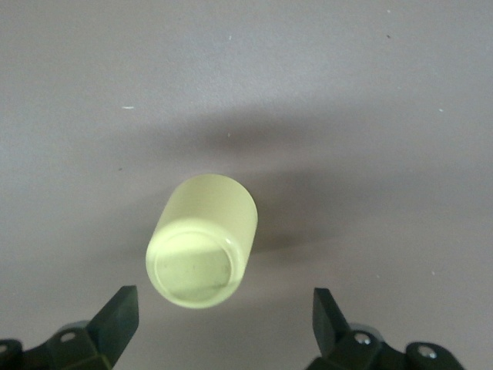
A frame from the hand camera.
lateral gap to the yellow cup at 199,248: 16 mm left.
